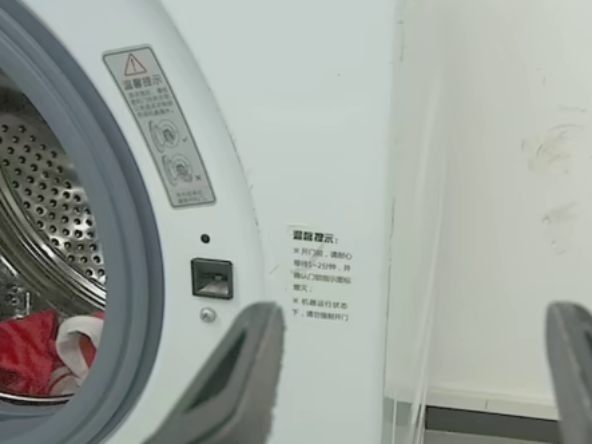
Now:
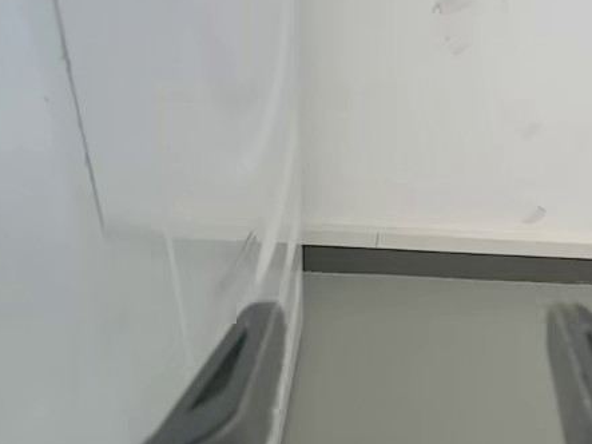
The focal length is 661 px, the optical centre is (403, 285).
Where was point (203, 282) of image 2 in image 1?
[401, 436]
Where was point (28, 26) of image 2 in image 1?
[376, 301]
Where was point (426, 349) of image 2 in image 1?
out of view
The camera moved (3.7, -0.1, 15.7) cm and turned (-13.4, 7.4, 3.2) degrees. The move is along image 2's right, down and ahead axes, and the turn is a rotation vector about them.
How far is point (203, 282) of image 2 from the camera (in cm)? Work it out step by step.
In image 1: (401, 436)
Lens distortion: small
Corrected for the turn = (401, 436) rotated by (13.4, -7.4, -3.2) degrees = (320, 282)
Shift in x = 320 - 203 = 117 px
Pixels from centre = 320 - 403 = -83 px
Depth = (focal length * move right - pixels from centre * move ahead) / shift = (661 * 3.7 - (-83) * 15.7) / 117 = (2445.7 - (-1303.1)) / 117 = 3748.8 / 117 = 32.0 cm
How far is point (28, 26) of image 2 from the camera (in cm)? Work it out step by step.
In image 1: (376, 301)
Lens distortion: small
Corrected for the turn = (376, 301) rotated by (13.4, -7.4, -3.2) degrees = (284, 147)
Shift in x = 284 - 28 = 256 px
Pixels from centre = 284 - 403 = -119 px
Depth = (focal length * move right - pixels from centre * move ahead) / shift = (661 * 3.7 - (-119) * 15.7) / 256 = (2445.7 - (-1868.3)) / 256 = 4314 / 256 = 16.9 cm
